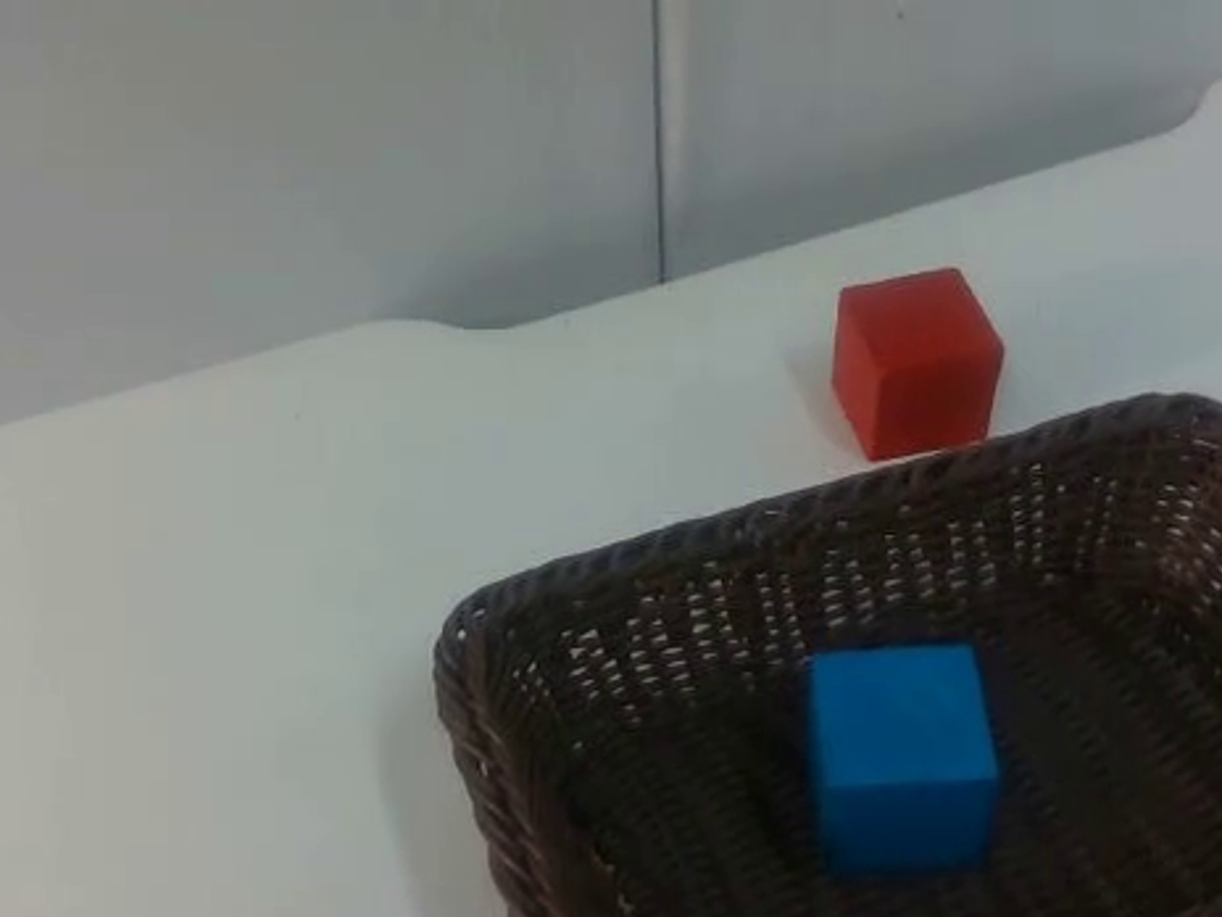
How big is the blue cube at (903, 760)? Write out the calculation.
Physical size ≈ 7.2 cm
Opposite edges: (899, 647), (908, 876)
Apparent size = √((908 - 899)² + (876 - 647)²) = 229 px
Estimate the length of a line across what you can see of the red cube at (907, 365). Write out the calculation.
Physical size ≈ 6.8 cm
Opposite edges: (834, 380), (1002, 348)
Apparent size = √((1002 - 834)² + (380 - 348)²) = 171 px
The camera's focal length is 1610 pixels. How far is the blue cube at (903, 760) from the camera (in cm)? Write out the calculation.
Depth = focal length · physical size / apparent size = 1610 · 7.2 / 229 = 50.6 cm
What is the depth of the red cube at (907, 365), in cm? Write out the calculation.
Depth = focal length · physical size / apparent size = 1610 · 6.8 / 171 = 64.0 cm
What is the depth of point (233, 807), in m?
0.55
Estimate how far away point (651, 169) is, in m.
0.70
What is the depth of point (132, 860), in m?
0.54
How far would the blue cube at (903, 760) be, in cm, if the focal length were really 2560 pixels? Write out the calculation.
Depth = focal length · physical size / apparent size = 2560 · 7.2 / 229 = 80.5 cm
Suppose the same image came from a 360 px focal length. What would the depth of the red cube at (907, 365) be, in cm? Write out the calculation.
Depth = focal length · physical size / apparent size = 360 · 6.8 / 171 = 14.3 cm
